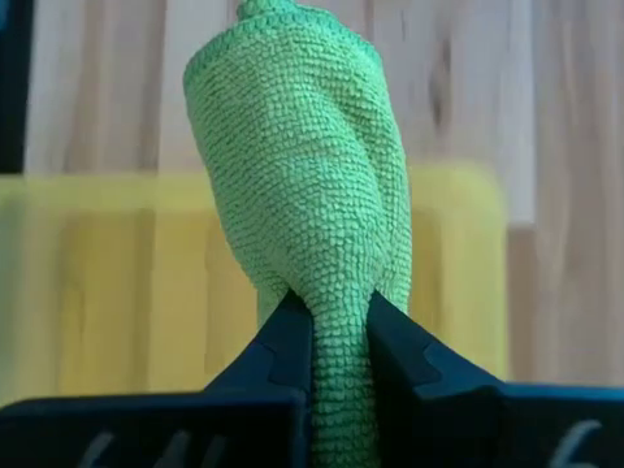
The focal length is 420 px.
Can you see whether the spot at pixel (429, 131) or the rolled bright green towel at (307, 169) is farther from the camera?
the spot at pixel (429, 131)
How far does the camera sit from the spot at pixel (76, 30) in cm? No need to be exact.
27 cm
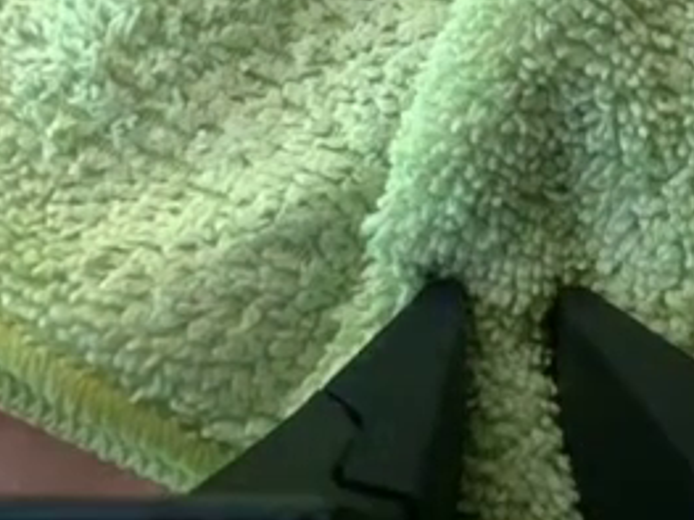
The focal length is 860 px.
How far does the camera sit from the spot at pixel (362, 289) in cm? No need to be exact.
10 cm
